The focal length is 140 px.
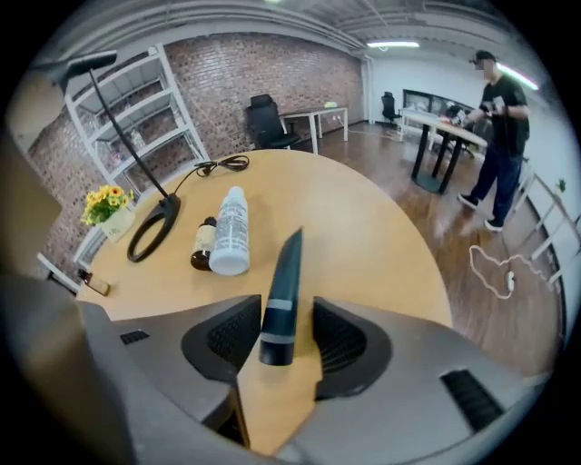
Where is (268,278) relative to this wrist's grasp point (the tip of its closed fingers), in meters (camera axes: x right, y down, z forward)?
(-0.013, -0.001, 0.027)

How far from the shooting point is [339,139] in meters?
2.801

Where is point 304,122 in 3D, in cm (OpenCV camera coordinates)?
(37.2, -232.7, 258.3)

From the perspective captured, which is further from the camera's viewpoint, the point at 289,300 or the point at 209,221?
the point at 209,221

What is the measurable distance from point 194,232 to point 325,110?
2.614 meters

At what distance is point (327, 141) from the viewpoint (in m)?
2.799

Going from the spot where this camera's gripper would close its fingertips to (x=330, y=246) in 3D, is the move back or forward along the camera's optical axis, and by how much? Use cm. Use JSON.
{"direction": "forward", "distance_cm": 3.8}

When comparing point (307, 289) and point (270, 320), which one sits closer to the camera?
point (270, 320)

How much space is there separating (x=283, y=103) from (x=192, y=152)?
6.200ft

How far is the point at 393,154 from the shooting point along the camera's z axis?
1.959m

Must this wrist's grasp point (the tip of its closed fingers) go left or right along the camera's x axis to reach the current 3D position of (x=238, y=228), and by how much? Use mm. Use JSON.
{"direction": "left", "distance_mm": 47}

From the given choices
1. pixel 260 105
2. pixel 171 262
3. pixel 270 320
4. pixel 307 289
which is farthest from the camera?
pixel 260 105

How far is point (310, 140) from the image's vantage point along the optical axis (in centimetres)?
289.1

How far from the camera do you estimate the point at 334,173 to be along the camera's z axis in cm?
24.6

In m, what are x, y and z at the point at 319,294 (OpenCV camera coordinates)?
(0.028, 0.060, 0.114)

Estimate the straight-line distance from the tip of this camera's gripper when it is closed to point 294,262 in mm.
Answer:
28

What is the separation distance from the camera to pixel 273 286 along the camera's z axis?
0.105m

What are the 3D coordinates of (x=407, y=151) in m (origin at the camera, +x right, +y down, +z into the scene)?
(2.416, -1.542, 2.029)

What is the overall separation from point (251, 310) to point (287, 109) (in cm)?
316.3

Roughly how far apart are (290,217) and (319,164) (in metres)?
0.170

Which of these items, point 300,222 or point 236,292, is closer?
point 236,292

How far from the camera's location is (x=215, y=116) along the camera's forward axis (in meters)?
1.541

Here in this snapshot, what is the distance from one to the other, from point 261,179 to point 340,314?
28.1cm

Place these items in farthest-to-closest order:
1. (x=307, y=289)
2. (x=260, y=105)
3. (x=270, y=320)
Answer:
(x=260, y=105)
(x=307, y=289)
(x=270, y=320)

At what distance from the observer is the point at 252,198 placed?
0.791ft

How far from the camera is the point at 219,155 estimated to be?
1.878m
